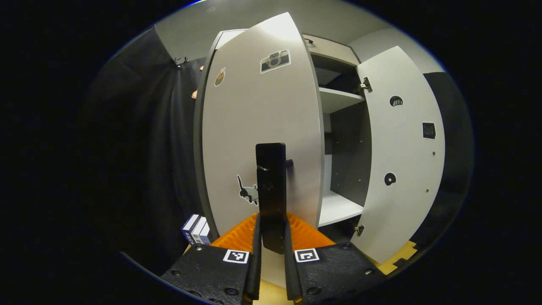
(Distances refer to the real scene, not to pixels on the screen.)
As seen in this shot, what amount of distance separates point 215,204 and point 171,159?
586 millimetres

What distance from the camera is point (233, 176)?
0.192 metres

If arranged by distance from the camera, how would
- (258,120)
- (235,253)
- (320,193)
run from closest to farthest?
(235,253) → (320,193) → (258,120)

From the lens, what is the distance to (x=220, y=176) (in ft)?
0.662

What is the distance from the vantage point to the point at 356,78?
305 mm

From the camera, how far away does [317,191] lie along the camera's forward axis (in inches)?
5.10

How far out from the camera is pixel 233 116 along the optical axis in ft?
0.594

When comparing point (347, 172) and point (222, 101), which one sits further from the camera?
point (347, 172)

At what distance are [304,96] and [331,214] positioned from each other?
16.36 inches

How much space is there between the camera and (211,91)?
0.196 m

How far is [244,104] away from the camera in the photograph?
17.2 centimetres

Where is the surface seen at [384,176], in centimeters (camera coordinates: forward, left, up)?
(26.5, -30.4, -6.6)

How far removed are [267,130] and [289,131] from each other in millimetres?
29

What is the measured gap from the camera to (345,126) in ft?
1.426

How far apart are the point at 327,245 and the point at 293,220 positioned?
0.196 ft

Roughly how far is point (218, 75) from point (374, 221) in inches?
22.34

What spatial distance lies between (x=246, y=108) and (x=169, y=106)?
0.699 meters

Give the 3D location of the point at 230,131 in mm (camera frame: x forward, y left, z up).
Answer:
(186, 59, 38)

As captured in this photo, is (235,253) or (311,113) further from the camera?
(311,113)

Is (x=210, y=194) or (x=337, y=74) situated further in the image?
(x=337, y=74)

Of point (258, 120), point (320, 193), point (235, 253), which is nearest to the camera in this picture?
point (235, 253)

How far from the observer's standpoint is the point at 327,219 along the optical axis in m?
0.354

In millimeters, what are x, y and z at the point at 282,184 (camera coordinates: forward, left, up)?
(117, -10, -30)
